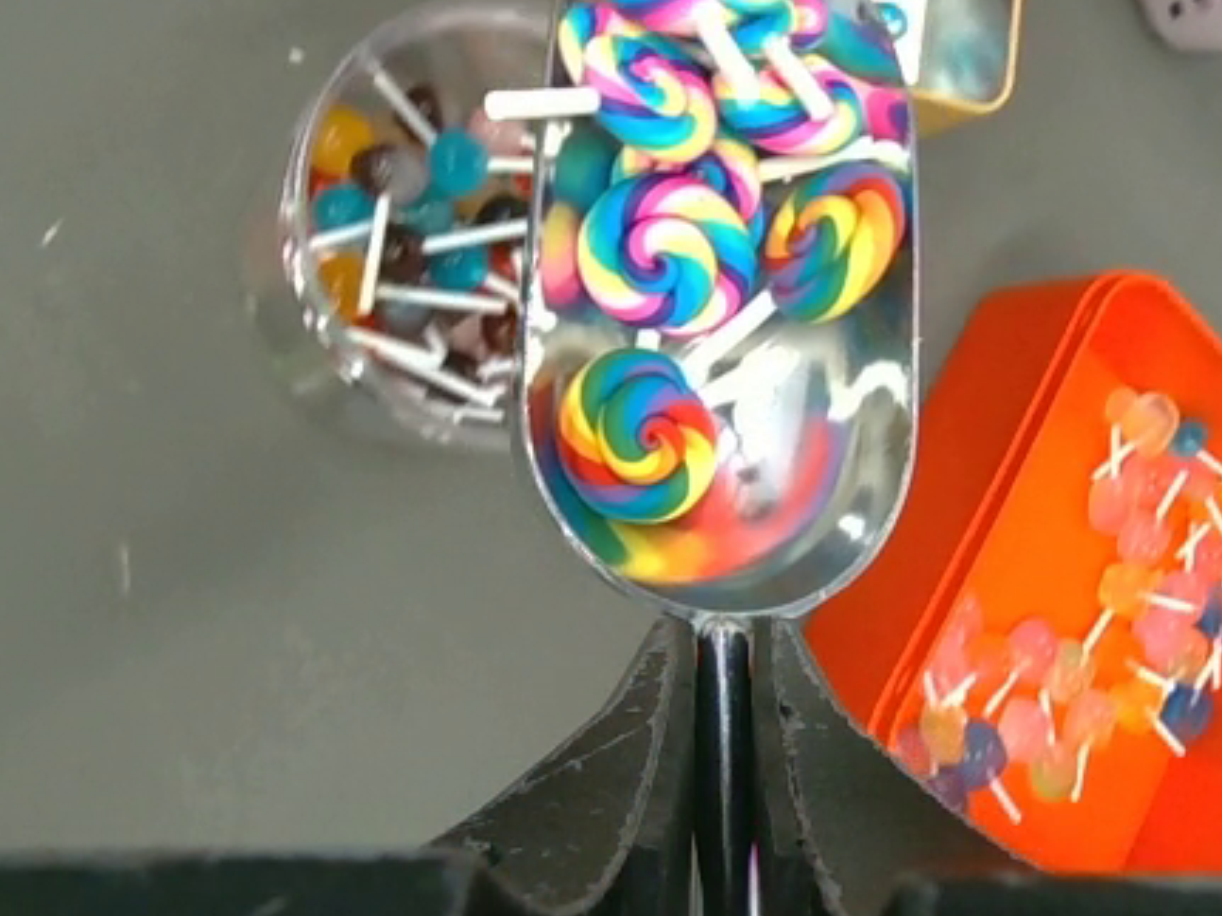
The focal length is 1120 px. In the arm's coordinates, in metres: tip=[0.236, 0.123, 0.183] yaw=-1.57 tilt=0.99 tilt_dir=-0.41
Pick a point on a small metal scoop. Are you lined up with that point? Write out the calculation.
Small metal scoop: pixel (812, 401)
Where the gripper would land if lowered straight down: (401, 565)
Offset right in the picture ~ 0.004 m
Offset up in the picture ~ 0.032 m
Picture right, in the arm's axes = (cos(yaw), sin(yaw)) = (cos(-1.57), sin(-1.57)) = (0.001, -1.000)
Picture up, in the arm's axes = (-sin(yaw), cos(yaw)) = (1.000, 0.001)
Move = offset right * picture right + offset up * picture up = 0.004 * (0.001, -1.000) + 0.032 * (1.000, 0.001) = (0.032, -0.004) m
New position = tip + move = (0.236, 0.123) + (0.032, -0.004) = (0.268, 0.119) m
Distance to move = sqrt(0.032**2 + (-0.004)**2) = 0.032 m
Lined up (within 0.02 m)? 0.032 >= 0.02, so no
